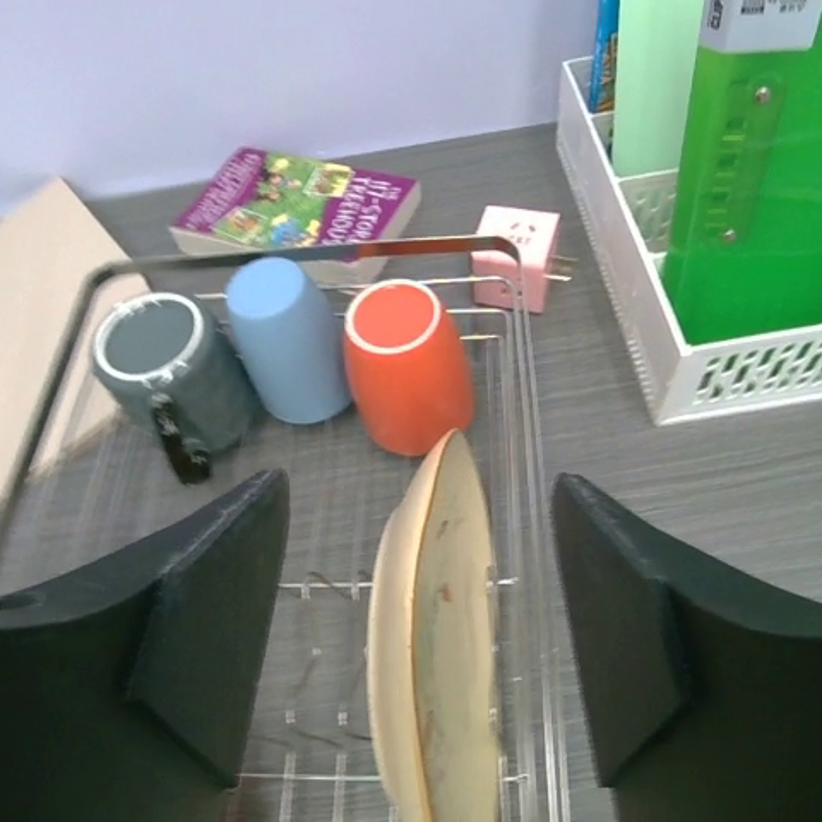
the dish rack located at column 310, row 769 side relative to gripper (left/right): left
the dish rack located at column 310, row 769 forward distance from tips along the tool axis: 0.7 cm
range to the cream speckled plate located at column 423, row 547 from gripper tips: 11.3 cm
